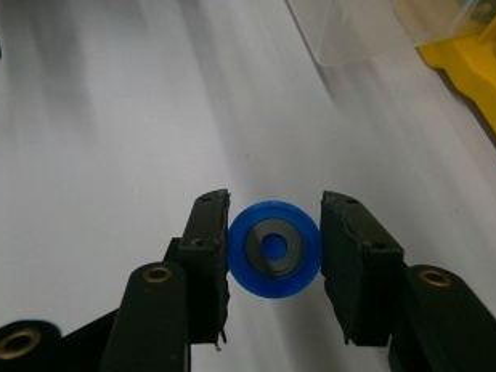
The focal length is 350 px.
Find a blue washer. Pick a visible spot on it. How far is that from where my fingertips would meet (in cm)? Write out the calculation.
Where the fingertips would meet: at (267, 212), depth ≈ 11.2 cm
Blue washer: at (280, 284), depth ≈ 8.6 cm
Ahead = object depth - fingertip depth = 8.6 - 11.2 = -2.6 cm
Right of the fingertips ≈ 0.1 cm
Down from the fingertips ≈ 1.6 cm
Distance = sqrt(ahead^2 + right^2 + down^2) = sqrt((-2.6)^2 + 0.1^2 + 1.6^2) = 3.1 cm
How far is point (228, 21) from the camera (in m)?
0.215
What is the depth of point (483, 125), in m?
0.184
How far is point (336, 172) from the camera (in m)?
0.174
